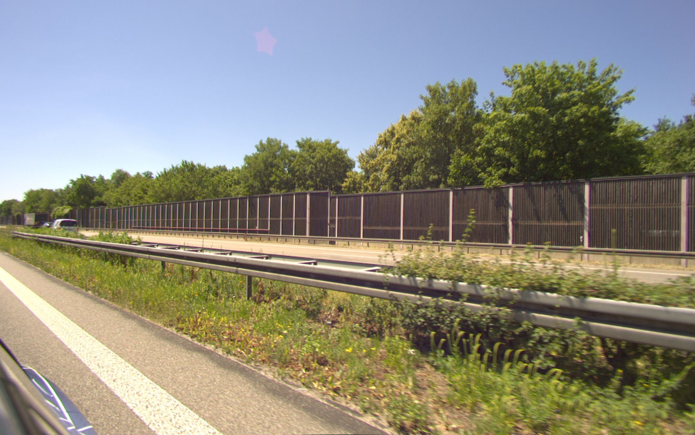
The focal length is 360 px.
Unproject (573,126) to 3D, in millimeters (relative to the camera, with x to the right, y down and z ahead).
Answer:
(13298, -5013, 20754)

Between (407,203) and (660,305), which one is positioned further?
(407,203)

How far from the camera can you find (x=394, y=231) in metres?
28.5

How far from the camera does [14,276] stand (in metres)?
9.77

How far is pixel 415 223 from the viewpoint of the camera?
27143mm

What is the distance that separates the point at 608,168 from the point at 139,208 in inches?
2569

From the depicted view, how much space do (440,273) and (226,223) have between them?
36611 millimetres

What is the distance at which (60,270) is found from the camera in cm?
1015

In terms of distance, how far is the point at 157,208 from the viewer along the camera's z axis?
57.4 meters

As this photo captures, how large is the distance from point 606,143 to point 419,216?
11.9 m

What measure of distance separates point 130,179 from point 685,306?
8890 centimetres

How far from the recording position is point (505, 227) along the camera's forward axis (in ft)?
75.0

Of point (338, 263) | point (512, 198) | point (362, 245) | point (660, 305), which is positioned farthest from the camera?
point (362, 245)

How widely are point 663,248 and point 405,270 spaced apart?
15.1m

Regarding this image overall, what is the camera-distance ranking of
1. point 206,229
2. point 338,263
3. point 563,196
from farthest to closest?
point 206,229 > point 563,196 > point 338,263

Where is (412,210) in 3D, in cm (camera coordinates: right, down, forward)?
(536, -44, 2732)

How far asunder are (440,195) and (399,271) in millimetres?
15558

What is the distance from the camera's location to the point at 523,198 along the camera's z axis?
22.2 metres

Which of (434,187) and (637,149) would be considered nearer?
(637,149)

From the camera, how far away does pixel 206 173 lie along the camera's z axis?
66.8 m

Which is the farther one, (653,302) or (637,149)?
(637,149)

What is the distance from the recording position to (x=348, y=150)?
43145 mm

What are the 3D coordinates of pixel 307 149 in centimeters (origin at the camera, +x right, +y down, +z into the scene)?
(-399, -735, 4121)
